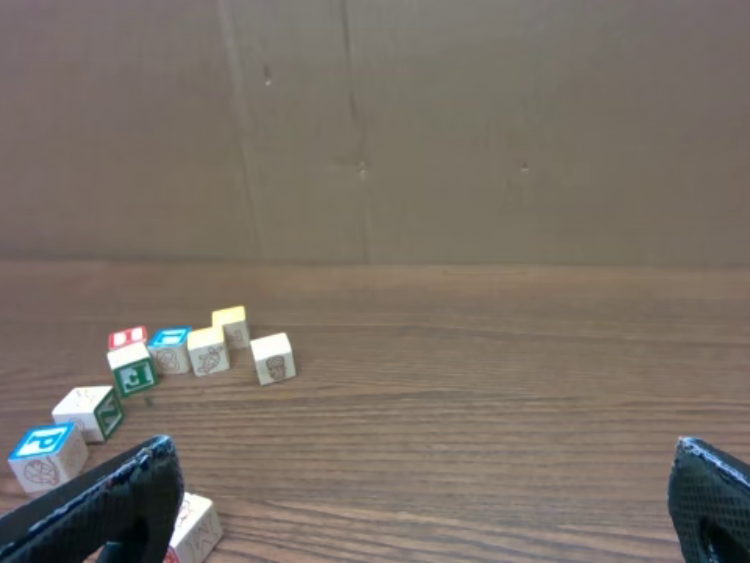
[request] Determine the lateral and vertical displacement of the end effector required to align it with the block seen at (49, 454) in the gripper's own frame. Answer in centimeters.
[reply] 24.4 cm to the left, 16.8 cm down
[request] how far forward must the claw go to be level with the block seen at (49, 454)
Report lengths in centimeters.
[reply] 17.7 cm
